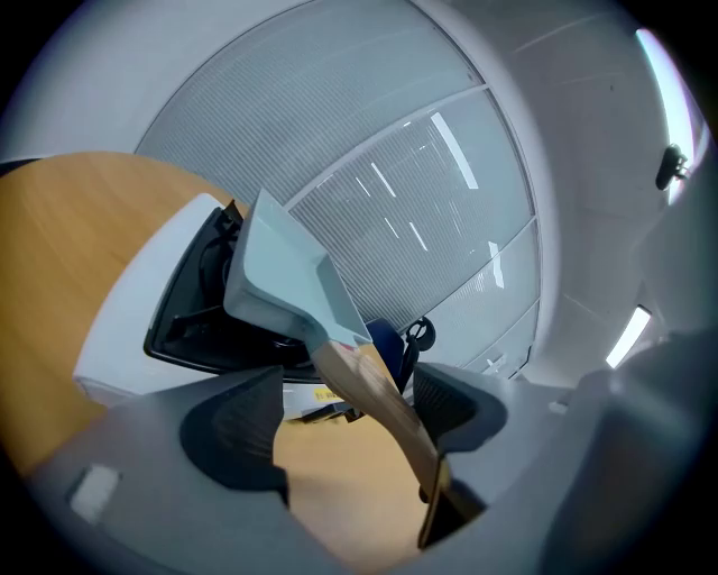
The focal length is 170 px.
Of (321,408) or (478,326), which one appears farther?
(478,326)

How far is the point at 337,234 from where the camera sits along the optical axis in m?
0.84

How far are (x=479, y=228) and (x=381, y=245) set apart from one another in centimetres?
70.7

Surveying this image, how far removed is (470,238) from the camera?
981mm

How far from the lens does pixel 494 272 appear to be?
1.14m

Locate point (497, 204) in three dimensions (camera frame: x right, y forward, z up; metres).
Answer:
(0.973, 0.918, 0.569)

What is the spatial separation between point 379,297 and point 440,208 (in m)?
0.64

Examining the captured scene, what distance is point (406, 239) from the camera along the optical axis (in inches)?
35.99

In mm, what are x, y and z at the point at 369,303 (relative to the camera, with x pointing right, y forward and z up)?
(70, 1034, -108)

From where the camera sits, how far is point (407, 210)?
850 millimetres

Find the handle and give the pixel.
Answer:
(371, 386)

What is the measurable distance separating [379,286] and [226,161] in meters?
1.08

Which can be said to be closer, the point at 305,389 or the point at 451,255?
the point at 305,389

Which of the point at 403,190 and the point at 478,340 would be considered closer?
the point at 403,190

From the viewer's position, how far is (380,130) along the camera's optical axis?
26.16 inches

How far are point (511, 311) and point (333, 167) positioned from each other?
202.0 centimetres

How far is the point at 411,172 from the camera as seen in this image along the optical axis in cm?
77.1

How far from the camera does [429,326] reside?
2.950ft
